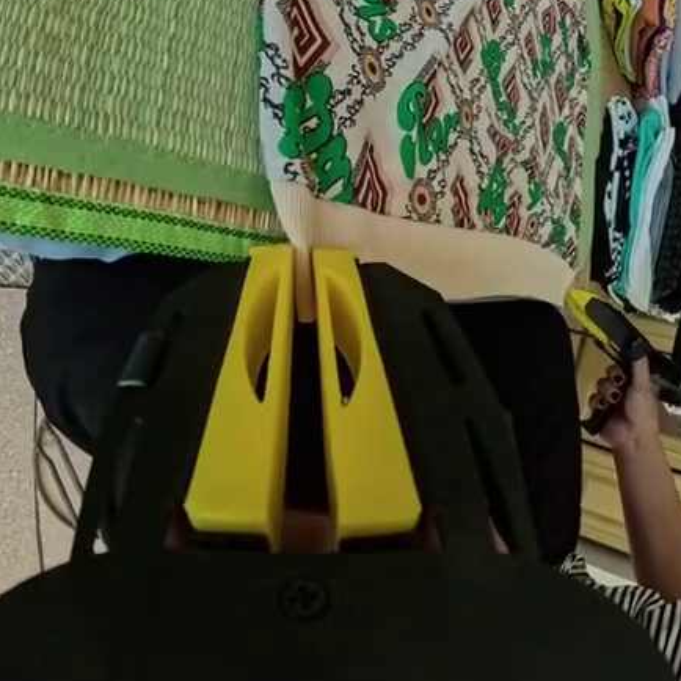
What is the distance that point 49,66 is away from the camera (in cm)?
10.9

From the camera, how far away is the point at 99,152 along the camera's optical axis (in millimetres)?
132

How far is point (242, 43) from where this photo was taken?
6.39 inches

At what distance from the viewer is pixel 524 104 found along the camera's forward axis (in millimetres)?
372

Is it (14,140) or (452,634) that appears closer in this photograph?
(452,634)

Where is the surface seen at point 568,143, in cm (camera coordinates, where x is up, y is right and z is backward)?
(24.8, 31.0, -50.6)

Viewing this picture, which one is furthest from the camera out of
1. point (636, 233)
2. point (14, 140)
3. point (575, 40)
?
point (636, 233)

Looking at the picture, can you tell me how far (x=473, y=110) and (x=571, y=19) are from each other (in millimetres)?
387

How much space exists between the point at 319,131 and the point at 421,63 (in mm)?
108

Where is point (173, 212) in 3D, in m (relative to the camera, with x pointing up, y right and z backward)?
(0.050, -0.066, -0.162)

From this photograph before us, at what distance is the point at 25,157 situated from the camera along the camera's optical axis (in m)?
0.114

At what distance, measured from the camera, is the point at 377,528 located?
0.220ft

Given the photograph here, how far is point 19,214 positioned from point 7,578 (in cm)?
93.5

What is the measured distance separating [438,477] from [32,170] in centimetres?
15.0

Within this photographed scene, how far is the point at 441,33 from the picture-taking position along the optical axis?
25.2 cm

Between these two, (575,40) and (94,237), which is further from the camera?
(575,40)

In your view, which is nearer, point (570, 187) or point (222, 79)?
point (222, 79)

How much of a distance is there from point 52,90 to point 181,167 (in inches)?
2.29

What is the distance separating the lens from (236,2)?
0.154 m

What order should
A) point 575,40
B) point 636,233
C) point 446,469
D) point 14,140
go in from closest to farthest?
point 446,469, point 14,140, point 575,40, point 636,233

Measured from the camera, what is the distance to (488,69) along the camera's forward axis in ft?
1.020

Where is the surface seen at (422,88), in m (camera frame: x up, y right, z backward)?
(0.155, 0.054, -0.244)
